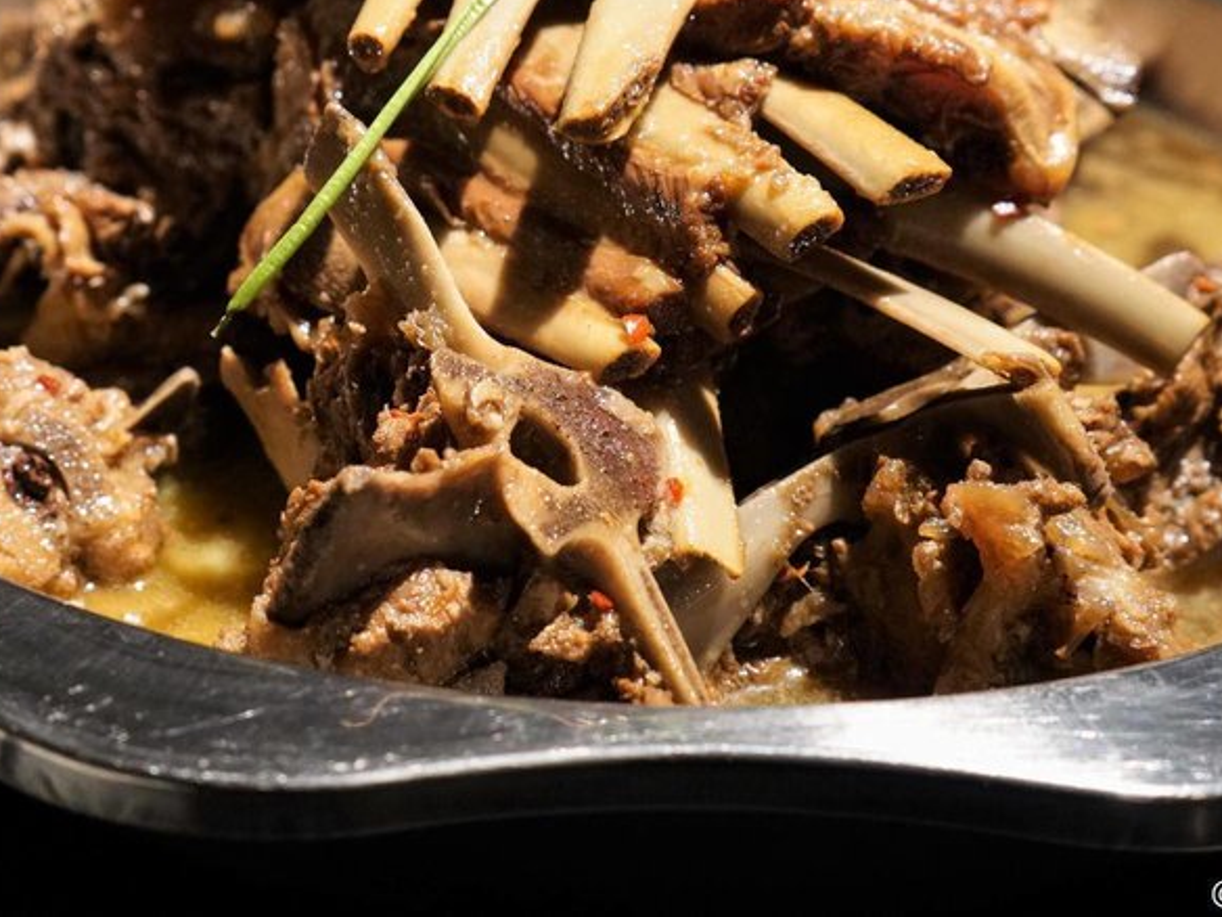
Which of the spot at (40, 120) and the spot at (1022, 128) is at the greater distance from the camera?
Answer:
The farther one is the spot at (40, 120).
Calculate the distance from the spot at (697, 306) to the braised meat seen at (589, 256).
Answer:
Estimated: 22 millimetres.
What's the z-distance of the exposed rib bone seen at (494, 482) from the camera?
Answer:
Somewhere near 487 millimetres.
